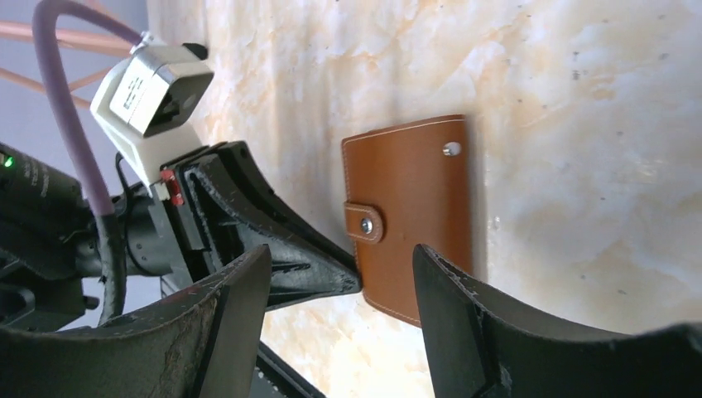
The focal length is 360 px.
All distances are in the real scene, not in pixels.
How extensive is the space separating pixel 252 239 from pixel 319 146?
0.093m

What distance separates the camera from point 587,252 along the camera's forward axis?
0.135 meters

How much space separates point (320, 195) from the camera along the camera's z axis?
27.2cm

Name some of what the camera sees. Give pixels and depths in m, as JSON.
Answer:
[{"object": "card holder", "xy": [415, 208], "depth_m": 0.181}]

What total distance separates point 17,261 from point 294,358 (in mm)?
217

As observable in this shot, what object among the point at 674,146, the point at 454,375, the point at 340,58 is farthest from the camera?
the point at 340,58

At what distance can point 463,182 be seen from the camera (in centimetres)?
16.7

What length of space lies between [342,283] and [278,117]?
16.6 centimetres

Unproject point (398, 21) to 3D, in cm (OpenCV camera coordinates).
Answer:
(2.6, -9.9, 19.7)

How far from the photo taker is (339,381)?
273 mm

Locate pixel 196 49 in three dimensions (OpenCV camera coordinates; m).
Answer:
(-0.187, -0.184, 0.430)

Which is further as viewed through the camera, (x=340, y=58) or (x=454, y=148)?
(x=340, y=58)

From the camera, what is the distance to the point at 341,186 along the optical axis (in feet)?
0.820

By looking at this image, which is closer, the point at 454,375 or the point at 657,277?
the point at 454,375

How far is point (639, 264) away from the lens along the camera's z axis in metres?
0.122

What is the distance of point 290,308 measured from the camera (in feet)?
1.062

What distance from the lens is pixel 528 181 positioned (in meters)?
0.150

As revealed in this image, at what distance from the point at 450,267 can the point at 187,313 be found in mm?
77
